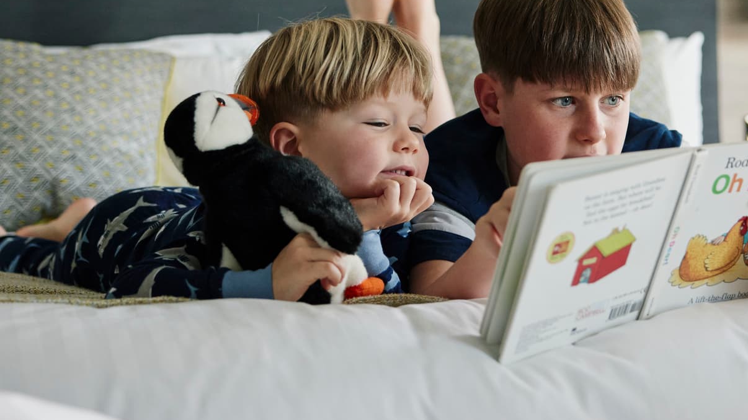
Q1. If I'm looking through this camera, how far away is the patterned grey cushion seen at (641, 95)?
A1. Around 77.5 inches.

Q2. what is distance of the white pillow seen at (649, 94) to the camera
A2. Around 77.9 inches.

Q3. Estimate the distance from the camera to the children's board book seen at (641, 238).
A3. Around 42.9 inches.

Q4. I'd like the distance from the camera to the stuffed puffin toy.
A4. Around 45.1 inches.

Q5. Which is closer to the camera if you compare point (544, 81) and point (360, 358)?
A5. Point (360, 358).

Q6. At what distance from the camera does point (546, 336) appear?
A6. Around 41.8 inches.

Q7. Checking: how far is point (143, 324) from my camera right now?
A7. Around 41.4 inches.

